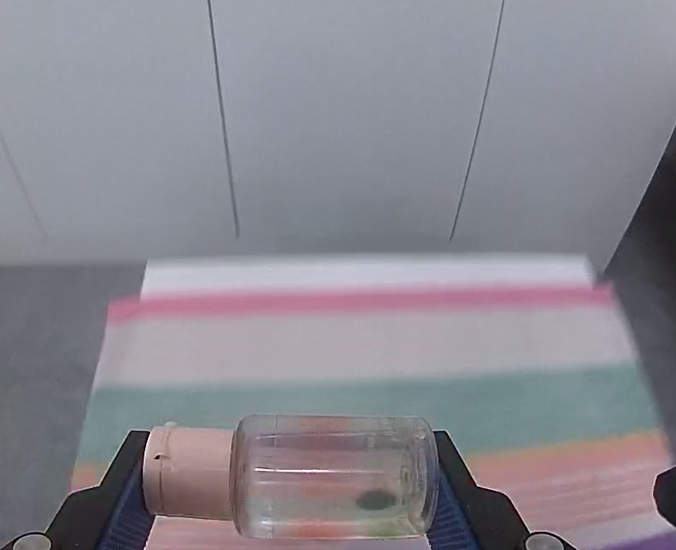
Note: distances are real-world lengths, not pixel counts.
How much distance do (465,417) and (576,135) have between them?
69.3 centimetres

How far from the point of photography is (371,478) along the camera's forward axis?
0.104 metres

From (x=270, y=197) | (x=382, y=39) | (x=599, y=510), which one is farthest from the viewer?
(x=270, y=197)

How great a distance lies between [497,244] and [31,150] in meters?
1.005

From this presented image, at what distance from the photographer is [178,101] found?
859 mm

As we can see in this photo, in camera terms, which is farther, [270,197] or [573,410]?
[270,197]

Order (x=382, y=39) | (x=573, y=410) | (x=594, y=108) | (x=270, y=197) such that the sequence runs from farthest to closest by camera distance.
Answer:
(x=270, y=197), (x=594, y=108), (x=382, y=39), (x=573, y=410)

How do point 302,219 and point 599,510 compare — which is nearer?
point 599,510

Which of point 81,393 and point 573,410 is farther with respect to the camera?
point 81,393

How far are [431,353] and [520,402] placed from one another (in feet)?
0.340

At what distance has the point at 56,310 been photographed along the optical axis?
3.503 feet

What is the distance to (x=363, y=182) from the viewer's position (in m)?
1.015

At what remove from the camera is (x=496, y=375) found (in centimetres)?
50.6

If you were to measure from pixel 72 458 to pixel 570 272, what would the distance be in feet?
2.893

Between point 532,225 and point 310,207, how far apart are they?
0.486 m

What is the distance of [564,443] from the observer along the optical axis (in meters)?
0.459

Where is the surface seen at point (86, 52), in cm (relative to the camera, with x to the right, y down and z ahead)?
(-41.5, -38.6, 76.9)

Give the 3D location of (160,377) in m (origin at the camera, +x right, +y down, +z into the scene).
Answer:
(-0.172, 0.099, 0.486)

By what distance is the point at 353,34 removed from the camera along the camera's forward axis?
0.784m

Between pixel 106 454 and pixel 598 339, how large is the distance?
0.525 metres

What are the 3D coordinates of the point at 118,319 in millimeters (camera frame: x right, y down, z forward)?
(-234, 46, 528)

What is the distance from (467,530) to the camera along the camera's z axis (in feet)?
0.270

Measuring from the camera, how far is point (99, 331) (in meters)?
1.037
